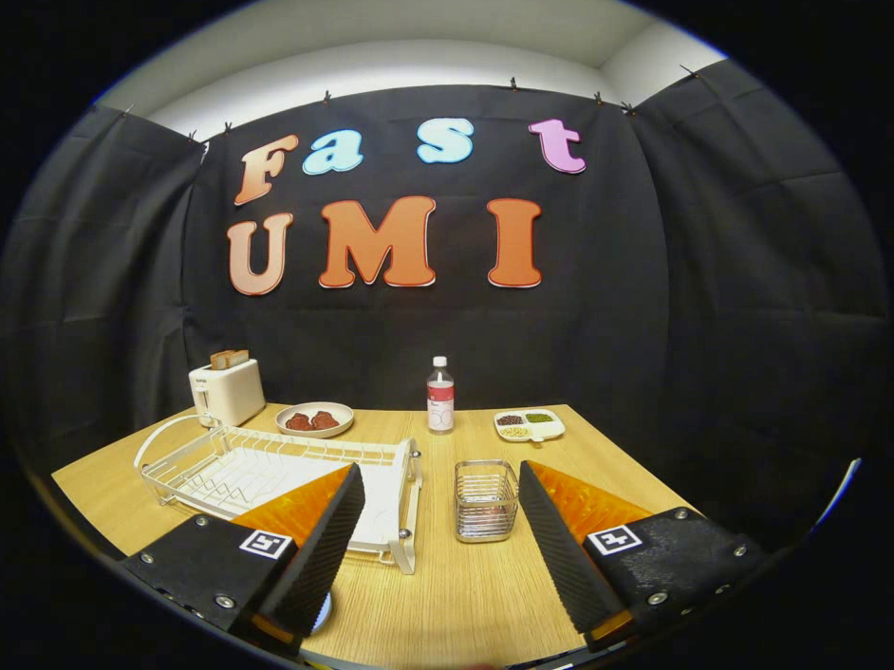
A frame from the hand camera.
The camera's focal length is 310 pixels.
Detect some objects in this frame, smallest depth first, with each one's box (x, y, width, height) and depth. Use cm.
1. white dish rack: [134, 417, 288, 157]; 40.7 cm
2. white toaster: [189, 359, 77, 69]; 63.0 cm
3. plastic bottle: [427, 356, 28, 78]; 63.7 cm
4. pink letter: [529, 119, 57, 55]; 75.6 cm
5. blue letter: [417, 119, 57, 44]; 79.1 cm
6. orange letter: [487, 198, 55, 90]; 82.3 cm
7. blue letter: [303, 129, 60, 47]; 82.5 cm
8. orange letter: [320, 196, 116, 92]; 83.2 cm
9. orange letter: [234, 135, 64, 71]; 85.2 cm
10. orange letter: [227, 214, 66, 81]; 91.1 cm

